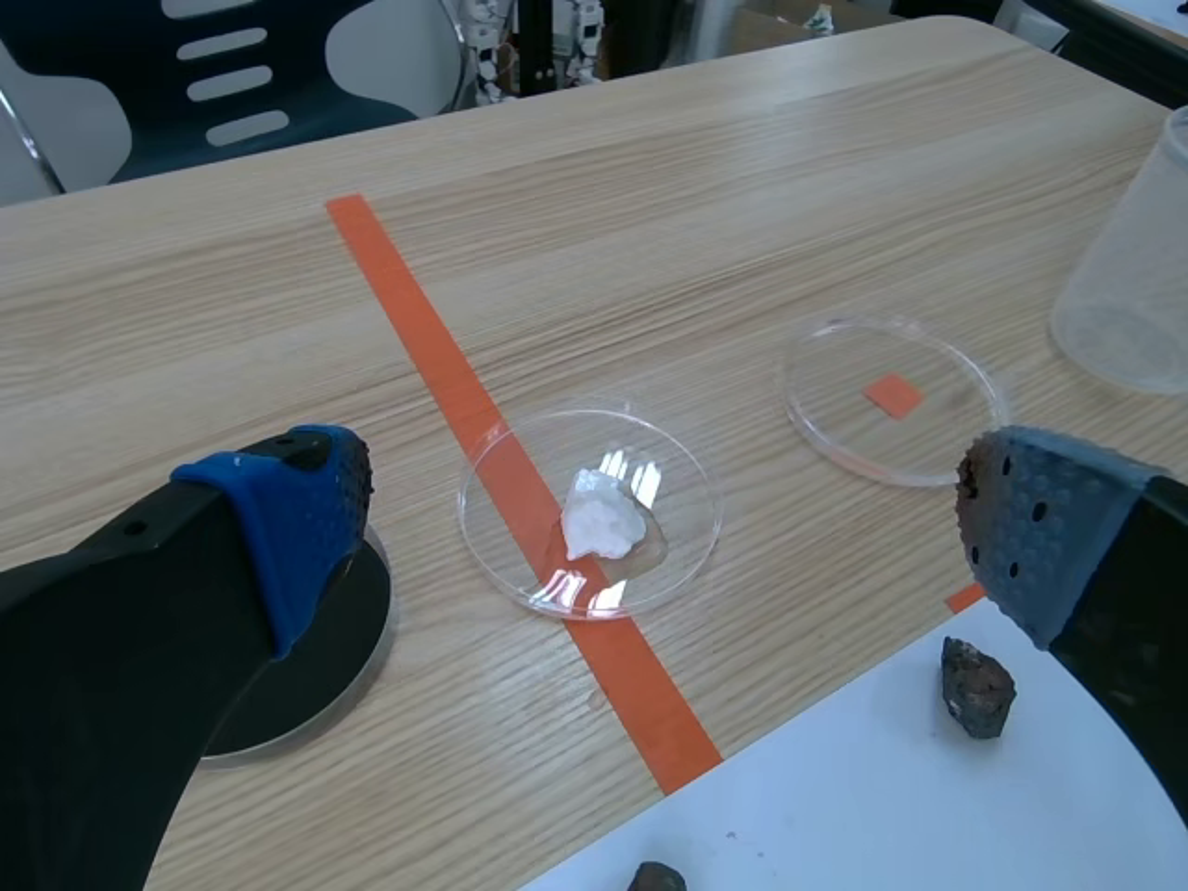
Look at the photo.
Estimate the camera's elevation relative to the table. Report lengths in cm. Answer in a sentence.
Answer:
It's 21.2 cm up.
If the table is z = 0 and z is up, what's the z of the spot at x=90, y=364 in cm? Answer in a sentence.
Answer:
Its height is 0.0 cm.
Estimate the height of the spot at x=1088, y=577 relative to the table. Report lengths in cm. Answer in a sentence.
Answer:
It's 14.2 cm up.
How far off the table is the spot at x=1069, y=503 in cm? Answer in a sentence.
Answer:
It's 14.6 cm up.
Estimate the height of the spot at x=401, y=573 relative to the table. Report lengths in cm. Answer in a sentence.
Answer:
Its height is 0.0 cm.
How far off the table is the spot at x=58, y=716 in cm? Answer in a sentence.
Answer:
It's 15.0 cm up.
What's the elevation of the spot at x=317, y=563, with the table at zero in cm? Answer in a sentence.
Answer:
It's 12.4 cm up.
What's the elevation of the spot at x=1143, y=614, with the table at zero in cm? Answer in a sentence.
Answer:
It's 14.5 cm up.
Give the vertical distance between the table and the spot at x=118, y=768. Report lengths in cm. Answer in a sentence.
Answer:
It's 14.0 cm up.
